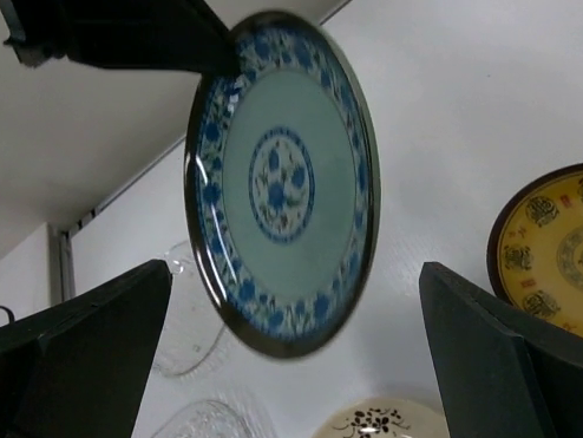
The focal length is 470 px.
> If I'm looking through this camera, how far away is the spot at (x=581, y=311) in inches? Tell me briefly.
Roughly 12.3 inches from the viewpoint.
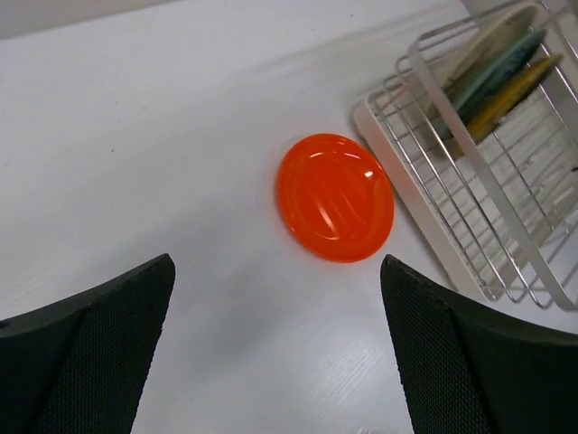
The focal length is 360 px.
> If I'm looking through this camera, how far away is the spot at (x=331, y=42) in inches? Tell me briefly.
Roughly 18.9 inches from the viewpoint.
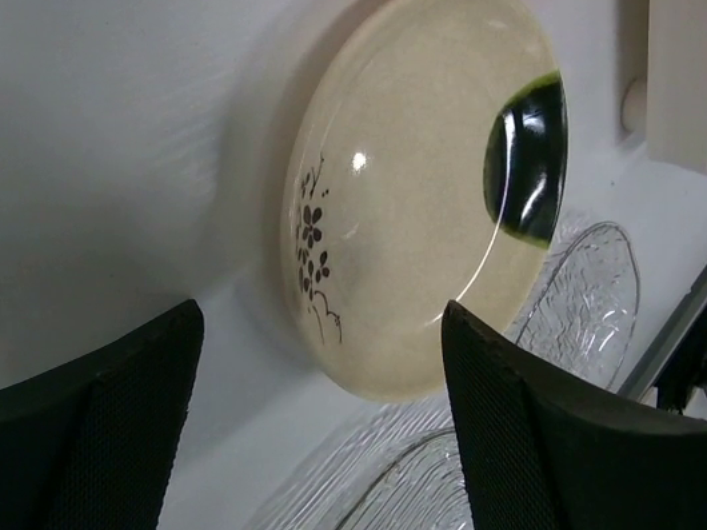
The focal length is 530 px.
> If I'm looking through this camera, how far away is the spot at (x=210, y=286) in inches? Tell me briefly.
Roughly 5.9 inches from the viewpoint.
